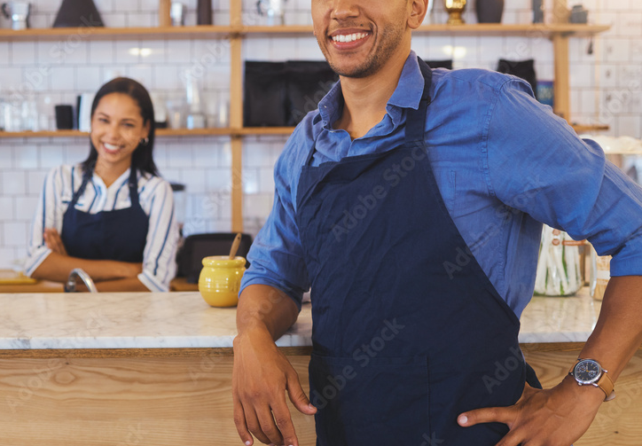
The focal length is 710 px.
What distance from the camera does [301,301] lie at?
5.08 ft

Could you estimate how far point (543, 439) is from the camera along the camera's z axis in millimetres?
1146

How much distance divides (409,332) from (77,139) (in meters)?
3.43

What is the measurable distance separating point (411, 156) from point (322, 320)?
33 centimetres

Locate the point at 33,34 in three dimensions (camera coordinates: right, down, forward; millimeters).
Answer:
(-1564, -1027, 3811)

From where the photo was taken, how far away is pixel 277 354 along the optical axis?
1.27 metres

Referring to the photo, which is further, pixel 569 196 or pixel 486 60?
pixel 486 60

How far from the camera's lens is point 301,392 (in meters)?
1.22

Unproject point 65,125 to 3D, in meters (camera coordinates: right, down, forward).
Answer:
(-1.41, -0.54, 3.87)

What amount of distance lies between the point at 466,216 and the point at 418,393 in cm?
30

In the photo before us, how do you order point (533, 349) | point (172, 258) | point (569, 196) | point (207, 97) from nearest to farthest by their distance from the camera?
point (569, 196)
point (533, 349)
point (172, 258)
point (207, 97)

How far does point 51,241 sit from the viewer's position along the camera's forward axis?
2844 millimetres

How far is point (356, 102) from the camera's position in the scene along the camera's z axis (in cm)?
133

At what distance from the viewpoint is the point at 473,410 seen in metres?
1.17

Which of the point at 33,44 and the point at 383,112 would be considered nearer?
the point at 383,112

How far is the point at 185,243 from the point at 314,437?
2158 millimetres

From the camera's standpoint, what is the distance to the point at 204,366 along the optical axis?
1.56m

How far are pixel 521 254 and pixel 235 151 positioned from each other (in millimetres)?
2926

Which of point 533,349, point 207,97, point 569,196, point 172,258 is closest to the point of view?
point 569,196

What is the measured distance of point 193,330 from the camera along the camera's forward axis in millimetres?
1512

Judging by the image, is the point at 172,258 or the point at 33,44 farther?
the point at 33,44

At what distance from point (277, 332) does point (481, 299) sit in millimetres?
427

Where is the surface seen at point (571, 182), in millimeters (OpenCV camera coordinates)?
(382, -62, 1114)
